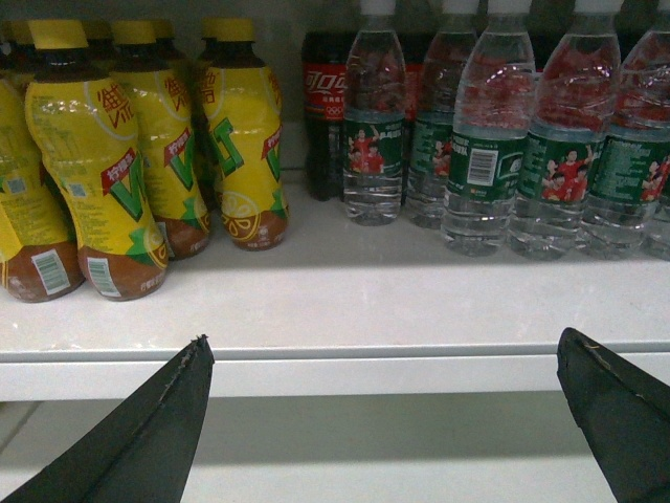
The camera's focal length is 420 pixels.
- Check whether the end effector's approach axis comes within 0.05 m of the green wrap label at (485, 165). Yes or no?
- No.
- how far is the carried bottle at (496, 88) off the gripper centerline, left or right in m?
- 0.115 m right.
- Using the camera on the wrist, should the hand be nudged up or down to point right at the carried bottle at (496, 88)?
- Up.
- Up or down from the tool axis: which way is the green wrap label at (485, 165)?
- Down.
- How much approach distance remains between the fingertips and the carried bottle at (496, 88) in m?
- 0.287 m.
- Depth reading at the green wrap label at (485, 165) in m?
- 0.361 m.
